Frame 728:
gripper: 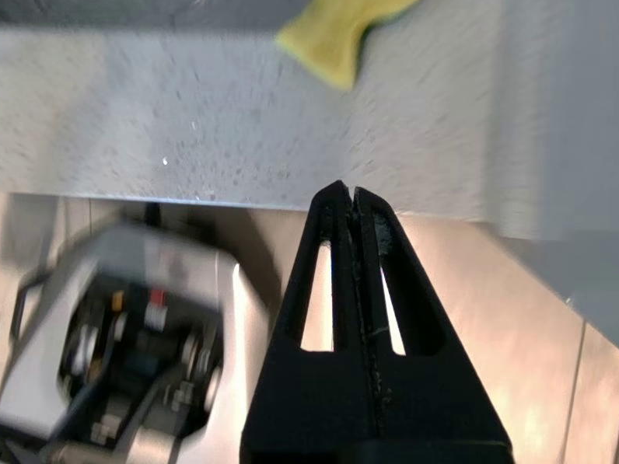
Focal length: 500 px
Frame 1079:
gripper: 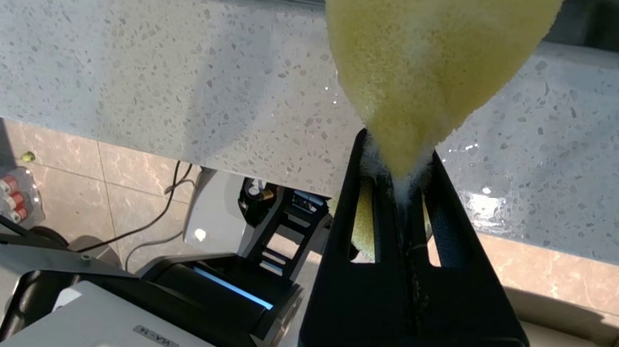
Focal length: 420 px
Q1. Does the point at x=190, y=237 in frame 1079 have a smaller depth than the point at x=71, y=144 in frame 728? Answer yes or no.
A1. no

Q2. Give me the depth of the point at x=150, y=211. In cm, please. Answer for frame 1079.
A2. about 156.4 cm

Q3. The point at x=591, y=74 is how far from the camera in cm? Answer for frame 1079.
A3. about 17.0 cm

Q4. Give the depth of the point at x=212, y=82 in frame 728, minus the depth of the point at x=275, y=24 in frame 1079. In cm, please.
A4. 11.0 cm

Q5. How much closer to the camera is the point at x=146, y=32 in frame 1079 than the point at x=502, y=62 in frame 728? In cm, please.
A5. 6.0 cm

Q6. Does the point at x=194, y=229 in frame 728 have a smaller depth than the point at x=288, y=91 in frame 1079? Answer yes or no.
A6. no

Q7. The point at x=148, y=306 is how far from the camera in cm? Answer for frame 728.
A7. about 103.5 cm

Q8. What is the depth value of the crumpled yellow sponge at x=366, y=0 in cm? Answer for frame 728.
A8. about 28.3 cm

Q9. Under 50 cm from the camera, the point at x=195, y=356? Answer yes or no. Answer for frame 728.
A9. no

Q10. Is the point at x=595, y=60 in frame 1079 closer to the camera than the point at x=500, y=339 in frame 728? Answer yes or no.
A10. yes

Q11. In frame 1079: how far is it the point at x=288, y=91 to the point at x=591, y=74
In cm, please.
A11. about 14.5 cm

